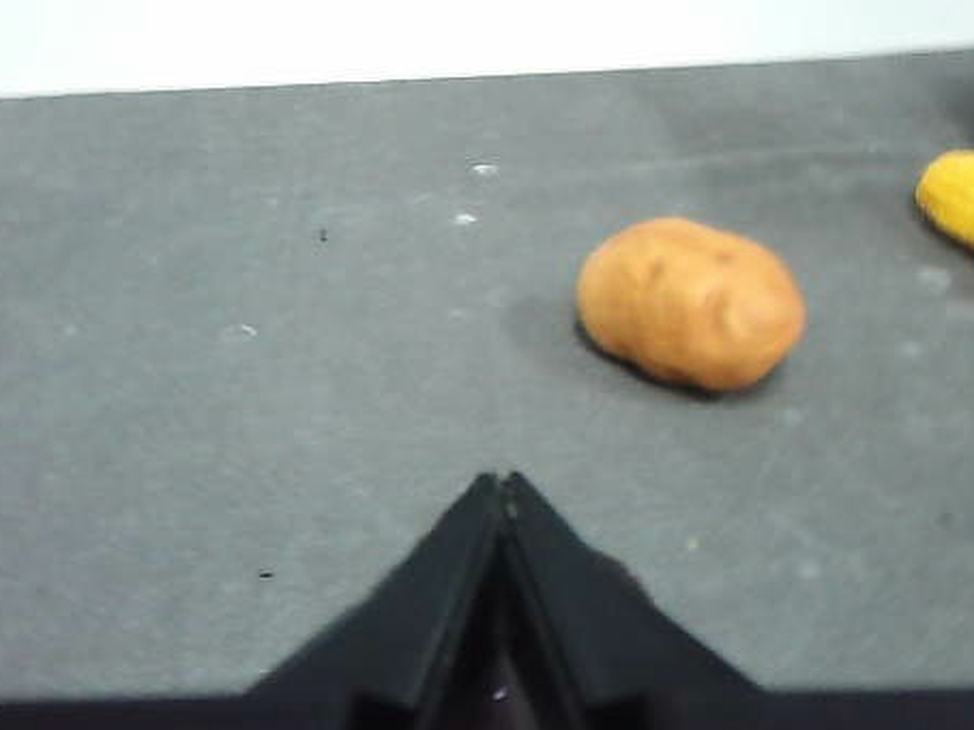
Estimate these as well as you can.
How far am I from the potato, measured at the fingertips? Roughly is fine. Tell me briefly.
About 236 mm from the potato.
